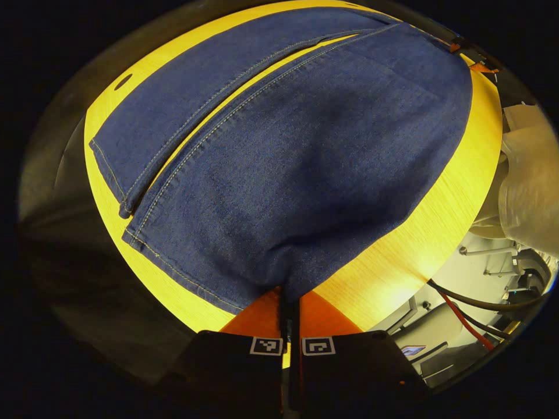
Which lies at a shorter distance from the camera: the spot at pixel (428, 208) or the spot at pixel (173, 274)?
(a) the spot at pixel (428, 208)
(b) the spot at pixel (173, 274)
a
Ranking the spot at pixel (431, 171) and the spot at pixel (200, 89) by distance from the camera, which comes out farther?
(a) the spot at pixel (431, 171)
(b) the spot at pixel (200, 89)
b
Please report the distance between the lens and the spot at pixel (285, 241).
(a) 7.4 cm
(b) 12.3 cm
b
